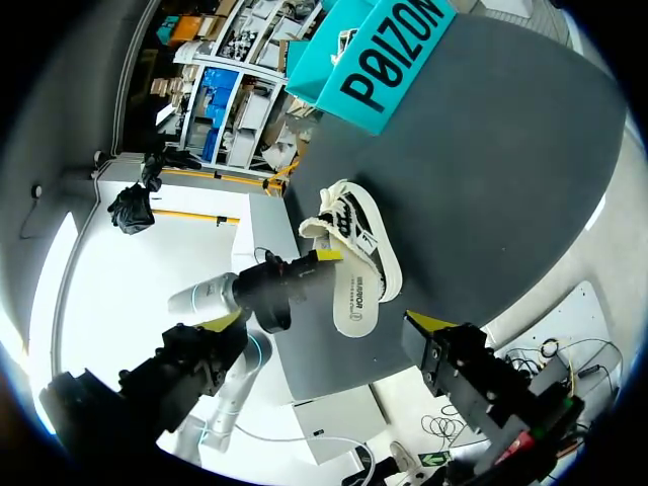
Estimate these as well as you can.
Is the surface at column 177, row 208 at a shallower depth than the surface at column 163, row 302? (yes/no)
No
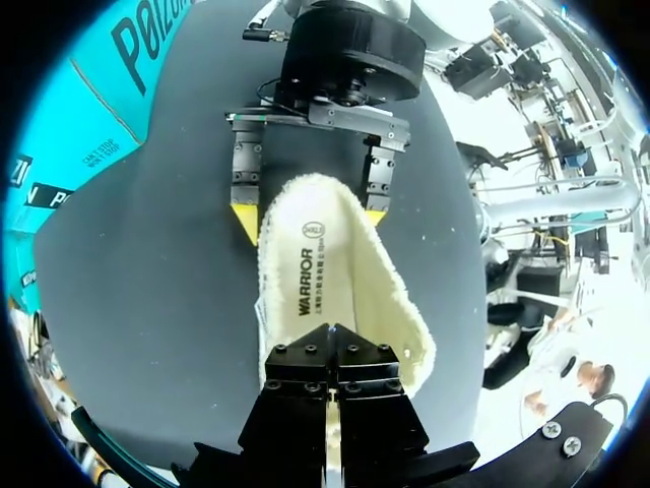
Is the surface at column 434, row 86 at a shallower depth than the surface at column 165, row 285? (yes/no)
No
